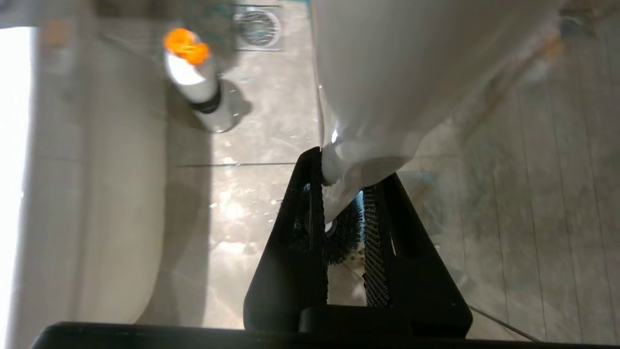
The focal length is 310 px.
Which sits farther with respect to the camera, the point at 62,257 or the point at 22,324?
the point at 62,257

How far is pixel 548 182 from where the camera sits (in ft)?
2.272

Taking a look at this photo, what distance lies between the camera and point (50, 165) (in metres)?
0.214

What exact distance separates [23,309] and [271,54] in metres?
0.587

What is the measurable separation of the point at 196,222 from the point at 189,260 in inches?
2.82

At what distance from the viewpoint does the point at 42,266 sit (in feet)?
0.685

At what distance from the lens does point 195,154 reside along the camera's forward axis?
61.4 centimetres

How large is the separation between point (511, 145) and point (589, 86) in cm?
26.4

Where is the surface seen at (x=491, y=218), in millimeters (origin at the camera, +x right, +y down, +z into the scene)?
(385, 92, 669)

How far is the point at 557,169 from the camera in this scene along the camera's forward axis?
27.54 inches

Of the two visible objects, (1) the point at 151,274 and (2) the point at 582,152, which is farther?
(2) the point at 582,152

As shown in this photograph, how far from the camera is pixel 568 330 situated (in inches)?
26.05

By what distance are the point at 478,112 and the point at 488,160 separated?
0.109 meters

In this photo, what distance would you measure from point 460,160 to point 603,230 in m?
0.363

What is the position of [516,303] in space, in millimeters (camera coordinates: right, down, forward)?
(432, 271, 657)

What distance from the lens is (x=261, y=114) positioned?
643mm

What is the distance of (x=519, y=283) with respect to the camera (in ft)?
2.168

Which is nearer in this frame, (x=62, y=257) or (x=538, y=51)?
(x=62, y=257)

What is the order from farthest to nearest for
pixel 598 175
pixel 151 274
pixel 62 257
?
pixel 598 175, pixel 151 274, pixel 62 257

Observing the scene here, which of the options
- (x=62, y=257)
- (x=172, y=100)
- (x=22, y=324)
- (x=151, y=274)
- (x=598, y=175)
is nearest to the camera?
(x=22, y=324)

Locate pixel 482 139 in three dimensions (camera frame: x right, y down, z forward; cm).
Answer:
(37.5, -8.0, 69.0)

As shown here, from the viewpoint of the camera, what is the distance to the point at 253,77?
2.134ft

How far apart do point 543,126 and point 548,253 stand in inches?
11.19
